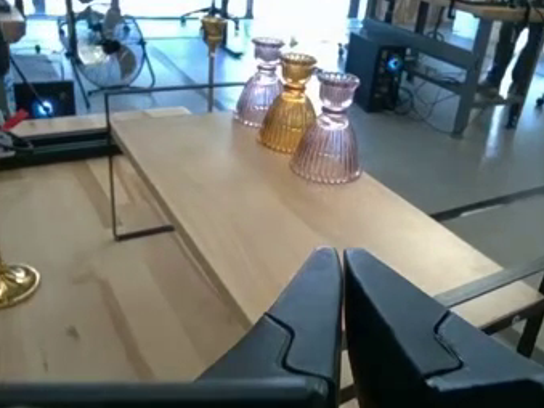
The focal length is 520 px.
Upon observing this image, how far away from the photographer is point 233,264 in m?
0.360

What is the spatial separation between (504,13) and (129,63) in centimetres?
248.0

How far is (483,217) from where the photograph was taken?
2.505m

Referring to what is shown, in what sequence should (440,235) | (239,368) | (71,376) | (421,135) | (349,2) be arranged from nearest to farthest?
(239,368)
(440,235)
(71,376)
(421,135)
(349,2)

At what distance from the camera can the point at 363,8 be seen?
455.1 cm

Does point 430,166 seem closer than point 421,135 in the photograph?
Yes

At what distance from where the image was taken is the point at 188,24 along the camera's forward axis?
5.029m

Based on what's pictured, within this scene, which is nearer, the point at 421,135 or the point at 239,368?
the point at 239,368

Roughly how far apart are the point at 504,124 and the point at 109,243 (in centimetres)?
367.3

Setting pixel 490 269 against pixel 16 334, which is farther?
pixel 16 334

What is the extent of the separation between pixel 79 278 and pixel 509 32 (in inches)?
138.32

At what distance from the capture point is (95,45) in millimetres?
3542

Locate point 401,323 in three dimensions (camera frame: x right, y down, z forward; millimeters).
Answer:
(18, 17, 72)

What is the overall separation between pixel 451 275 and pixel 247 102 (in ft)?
1.040

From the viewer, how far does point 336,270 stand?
0.092 metres

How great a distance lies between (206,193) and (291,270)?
0.404 feet

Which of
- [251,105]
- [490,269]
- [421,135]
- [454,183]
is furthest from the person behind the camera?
[421,135]

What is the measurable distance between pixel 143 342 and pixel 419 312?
448mm

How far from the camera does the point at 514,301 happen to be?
0.335 meters

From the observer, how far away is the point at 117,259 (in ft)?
1.949

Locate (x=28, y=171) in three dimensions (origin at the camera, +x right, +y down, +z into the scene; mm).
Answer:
(-347, -48, 763)

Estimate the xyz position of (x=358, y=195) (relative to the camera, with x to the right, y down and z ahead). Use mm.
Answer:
(78, -8, 465)

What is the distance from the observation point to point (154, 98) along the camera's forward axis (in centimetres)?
359.5
